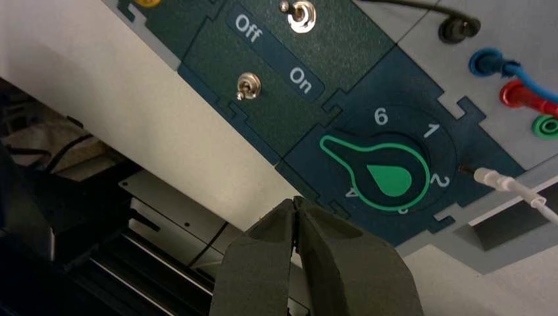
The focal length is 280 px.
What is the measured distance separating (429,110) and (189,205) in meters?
0.462

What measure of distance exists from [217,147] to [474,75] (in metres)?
0.248

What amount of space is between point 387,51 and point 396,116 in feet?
0.120

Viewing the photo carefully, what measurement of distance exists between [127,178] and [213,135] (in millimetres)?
319

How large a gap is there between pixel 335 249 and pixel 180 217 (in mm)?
479

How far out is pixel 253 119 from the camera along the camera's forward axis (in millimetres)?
195

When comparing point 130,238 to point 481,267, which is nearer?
point 481,267

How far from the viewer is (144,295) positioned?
357mm

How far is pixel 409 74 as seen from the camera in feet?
0.502

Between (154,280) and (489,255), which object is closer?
(489,255)

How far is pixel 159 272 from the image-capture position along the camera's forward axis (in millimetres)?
387

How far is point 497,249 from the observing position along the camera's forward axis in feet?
0.559

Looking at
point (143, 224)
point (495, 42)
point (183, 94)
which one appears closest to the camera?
point (495, 42)

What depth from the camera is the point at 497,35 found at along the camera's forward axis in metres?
0.135

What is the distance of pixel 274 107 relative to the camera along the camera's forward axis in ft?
0.611

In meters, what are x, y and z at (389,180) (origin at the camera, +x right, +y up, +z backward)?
(0.062, -0.013, -0.155)

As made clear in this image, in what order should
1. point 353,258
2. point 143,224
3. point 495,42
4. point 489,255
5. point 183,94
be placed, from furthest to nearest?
point 143,224 → point 183,94 → point 489,255 → point 495,42 → point 353,258

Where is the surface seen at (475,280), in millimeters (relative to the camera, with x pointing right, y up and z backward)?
(195, -123, -273)

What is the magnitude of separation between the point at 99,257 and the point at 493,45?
1.505ft

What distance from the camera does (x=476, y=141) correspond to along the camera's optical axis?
0.153 metres

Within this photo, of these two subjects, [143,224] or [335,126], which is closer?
[335,126]

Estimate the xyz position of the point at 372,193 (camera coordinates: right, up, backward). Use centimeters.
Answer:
(5.5, -2.2, -16.3)

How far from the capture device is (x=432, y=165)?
16.5 cm
